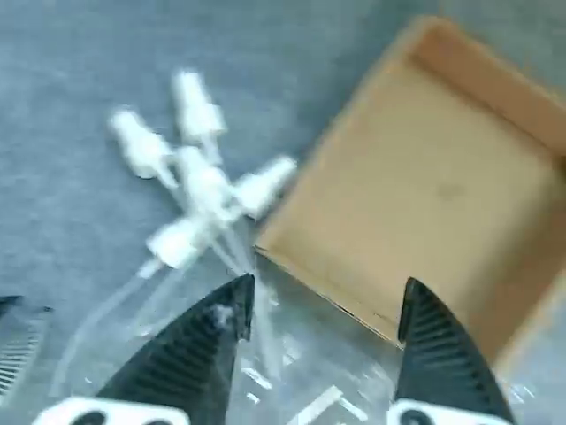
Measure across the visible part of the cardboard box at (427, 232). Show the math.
Physical size: about 15.3 cm
Opposite edges: (364, 323), (532, 83)
Size in the image = sqrt((532 - 364)^2 + (323 - 83)^2) = 293 px
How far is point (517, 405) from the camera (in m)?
0.250
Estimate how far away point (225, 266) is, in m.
0.250
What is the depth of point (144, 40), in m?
0.248
